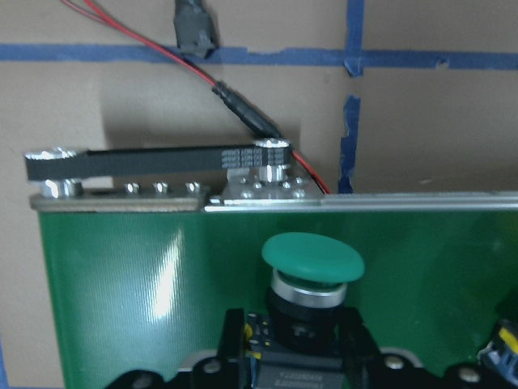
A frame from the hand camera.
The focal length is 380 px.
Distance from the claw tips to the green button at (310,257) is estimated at 3.8 cm.
